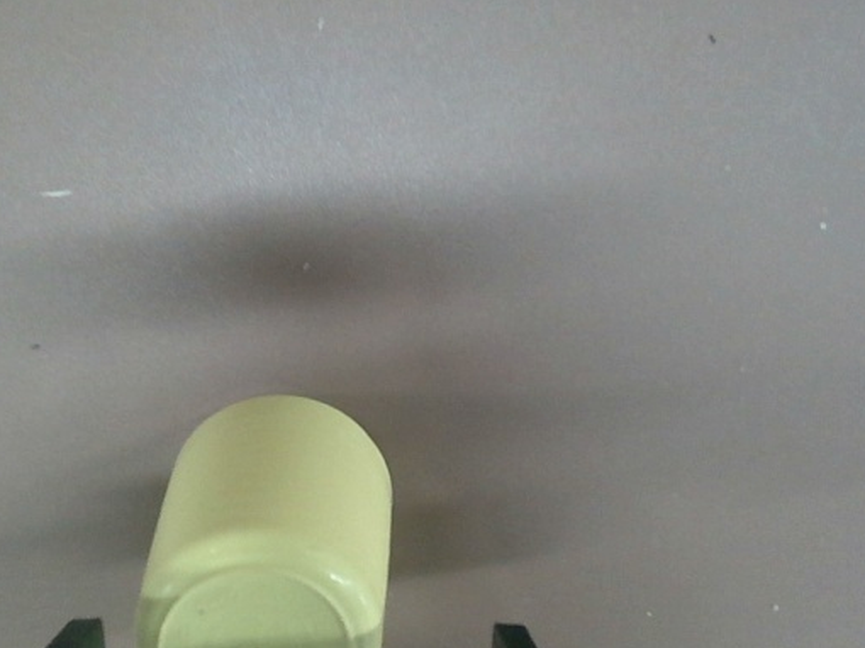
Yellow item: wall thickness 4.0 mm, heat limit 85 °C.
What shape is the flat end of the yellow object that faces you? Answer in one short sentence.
The flat end is round.
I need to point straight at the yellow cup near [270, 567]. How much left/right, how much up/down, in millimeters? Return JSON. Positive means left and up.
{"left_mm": 6, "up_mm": 28}
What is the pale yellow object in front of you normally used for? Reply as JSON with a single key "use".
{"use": "holding drinks"}
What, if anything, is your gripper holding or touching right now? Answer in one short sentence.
Your question's answer is nothing, as the gripper's fingers are apart with gaps on both sides of the yellow cup.
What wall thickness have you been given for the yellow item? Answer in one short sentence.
The wall thickness given is 4.0 mm.
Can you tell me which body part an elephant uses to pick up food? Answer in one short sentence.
An elephant picks up food with its trunk.
